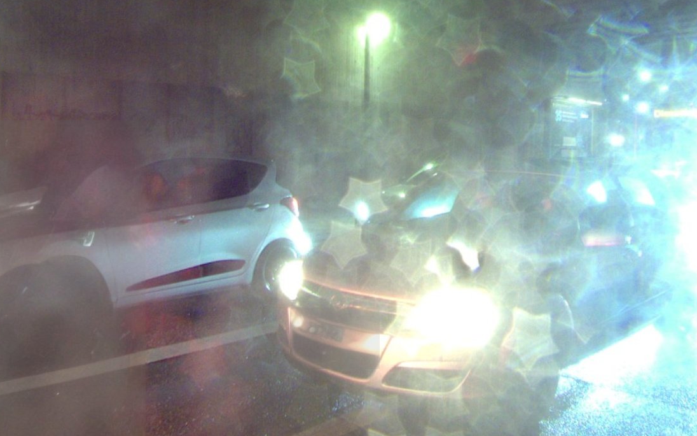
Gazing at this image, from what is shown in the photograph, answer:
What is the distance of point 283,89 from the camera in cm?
1440

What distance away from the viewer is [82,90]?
10891 millimetres

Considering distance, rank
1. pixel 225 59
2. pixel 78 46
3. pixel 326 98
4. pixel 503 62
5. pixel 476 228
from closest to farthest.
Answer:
1. pixel 476 228
2. pixel 78 46
3. pixel 225 59
4. pixel 326 98
5. pixel 503 62

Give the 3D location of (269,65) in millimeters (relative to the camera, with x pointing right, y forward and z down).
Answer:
(-1797, 14019, -3327)

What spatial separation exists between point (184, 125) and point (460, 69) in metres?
10.2

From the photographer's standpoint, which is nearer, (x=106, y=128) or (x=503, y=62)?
(x=106, y=128)

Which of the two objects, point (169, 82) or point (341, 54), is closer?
point (169, 82)

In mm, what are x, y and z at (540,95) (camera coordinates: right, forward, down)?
(6984, 23585, -4330)

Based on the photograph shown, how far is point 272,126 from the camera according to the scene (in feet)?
46.8

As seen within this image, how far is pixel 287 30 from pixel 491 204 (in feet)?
32.8

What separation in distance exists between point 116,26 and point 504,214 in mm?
8704

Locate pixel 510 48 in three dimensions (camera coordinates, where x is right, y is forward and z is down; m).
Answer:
(5.80, 22.86, -5.87)

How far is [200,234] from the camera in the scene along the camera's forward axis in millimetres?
5715

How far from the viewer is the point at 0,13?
9.71 m

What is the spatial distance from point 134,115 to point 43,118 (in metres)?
1.72

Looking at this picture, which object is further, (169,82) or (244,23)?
(244,23)

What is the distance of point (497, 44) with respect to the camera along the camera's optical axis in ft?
78.7

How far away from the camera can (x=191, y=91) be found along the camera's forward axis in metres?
12.6

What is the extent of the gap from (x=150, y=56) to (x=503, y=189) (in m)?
8.61

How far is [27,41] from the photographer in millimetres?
10068

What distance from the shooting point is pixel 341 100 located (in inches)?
624

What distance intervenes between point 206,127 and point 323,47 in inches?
155

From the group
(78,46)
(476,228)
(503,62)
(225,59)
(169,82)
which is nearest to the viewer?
(476,228)
